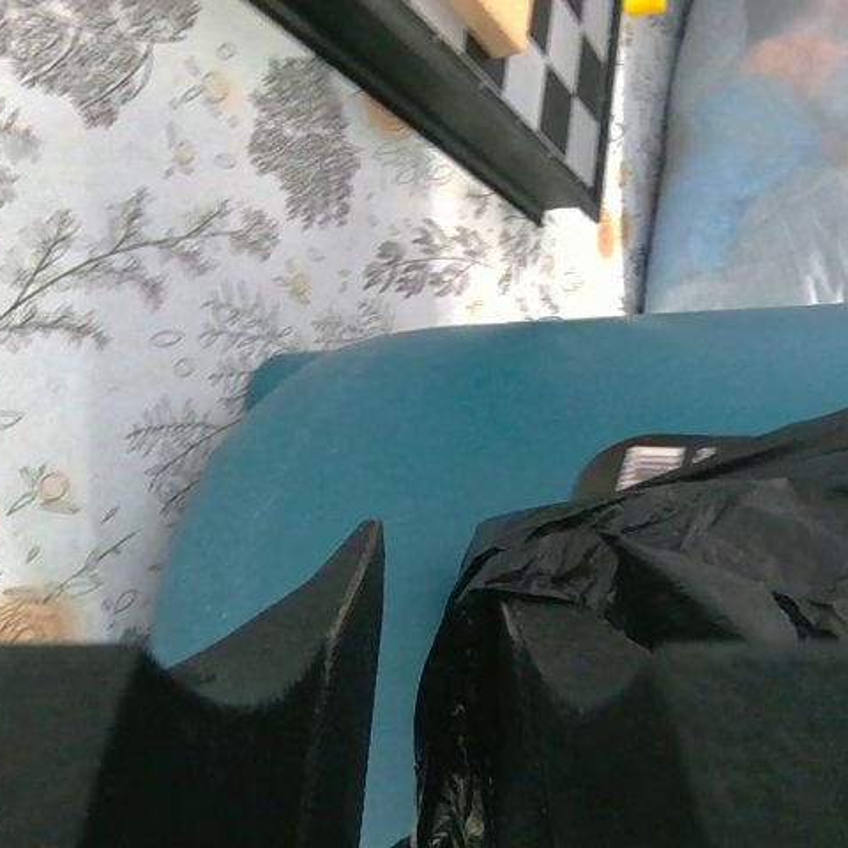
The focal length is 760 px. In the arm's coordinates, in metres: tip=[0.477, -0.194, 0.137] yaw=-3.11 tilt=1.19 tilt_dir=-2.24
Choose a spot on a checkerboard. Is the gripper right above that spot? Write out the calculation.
Checkerboard: at (523, 89)
Where the gripper would land: (69, 479)
Error right in the picture ~ 0.196 m
Error up in the picture ~ 0.157 m
Picture right, in the arm's axes = (cos(yaw), sin(yaw)) = (cos(-3.11), sin(-3.11)) = (-1.000, -0.032)
Picture up, in the arm's axes = (-sin(yaw), cos(yaw)) = (0.032, -1.000)
Move = error right * picture right + error up * picture up = 0.196 * (-1.000, -0.032) + 0.157 * (0.032, -1.000) = (-0.191, -0.163) m
Target = tip + move = (0.477, -0.194) + (-0.191, -0.163) = (0.286, -0.357) m
Distance to move = sqrt((-0.191)**2 + (-0.163)**2) = 0.251 m
Lined up (within 0.02 m)? 0.251 >= 0.02, so no
